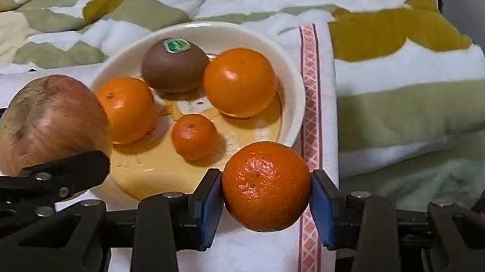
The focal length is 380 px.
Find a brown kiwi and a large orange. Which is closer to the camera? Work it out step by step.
Brown kiwi: at (176, 65), depth ≈ 32.0 cm
Large orange: at (241, 81), depth ≈ 29.0 cm
Depths: 29.0 < 32.0
Closer: large orange
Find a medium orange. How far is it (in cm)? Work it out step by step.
Position in the image: (126, 109)
Edges: (121, 76), (141, 140)
Apparent size = √((141 - 121)² + (140 - 76)²) = 67 px
Physical size ≈ 5.5 cm
Distance = focal length × physical size / apparent size = 380 × 5.5 / 67 = 31.2 cm
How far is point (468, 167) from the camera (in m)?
0.518
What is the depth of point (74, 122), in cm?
17.2
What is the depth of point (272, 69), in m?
0.300
